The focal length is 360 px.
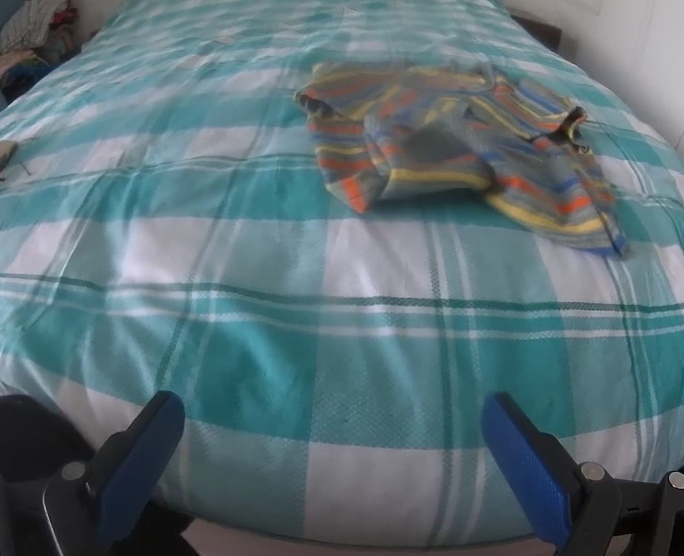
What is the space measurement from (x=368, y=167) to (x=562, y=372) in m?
0.238

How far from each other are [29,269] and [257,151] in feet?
0.887

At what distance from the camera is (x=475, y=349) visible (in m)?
0.212

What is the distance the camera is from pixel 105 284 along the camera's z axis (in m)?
0.244

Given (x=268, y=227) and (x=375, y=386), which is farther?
(x=268, y=227)

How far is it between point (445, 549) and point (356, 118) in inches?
16.23

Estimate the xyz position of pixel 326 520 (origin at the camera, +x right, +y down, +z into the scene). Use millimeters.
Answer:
(-8, 136, 167)

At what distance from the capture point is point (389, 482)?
0.170 m

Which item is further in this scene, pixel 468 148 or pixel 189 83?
pixel 189 83

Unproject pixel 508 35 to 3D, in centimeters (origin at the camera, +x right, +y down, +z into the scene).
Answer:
(47.5, -68.9, 75.7)

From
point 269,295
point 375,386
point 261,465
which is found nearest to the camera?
point 261,465

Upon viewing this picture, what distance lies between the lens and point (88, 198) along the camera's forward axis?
312 mm

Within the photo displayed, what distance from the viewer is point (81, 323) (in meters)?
0.215

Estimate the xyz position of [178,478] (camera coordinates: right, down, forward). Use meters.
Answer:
(-0.094, 0.116, 0.168)

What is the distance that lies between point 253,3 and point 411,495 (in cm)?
147.7

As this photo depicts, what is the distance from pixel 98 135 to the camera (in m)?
0.405

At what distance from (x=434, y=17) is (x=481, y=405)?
109.1 cm

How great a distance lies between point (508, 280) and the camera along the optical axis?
0.242m

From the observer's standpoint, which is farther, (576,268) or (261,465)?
(576,268)

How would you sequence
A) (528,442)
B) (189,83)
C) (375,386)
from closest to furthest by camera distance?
1. (528,442)
2. (375,386)
3. (189,83)

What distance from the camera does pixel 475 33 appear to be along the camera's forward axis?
71.5 centimetres

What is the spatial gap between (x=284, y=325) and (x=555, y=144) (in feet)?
1.286

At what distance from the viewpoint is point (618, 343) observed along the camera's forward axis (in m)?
0.214
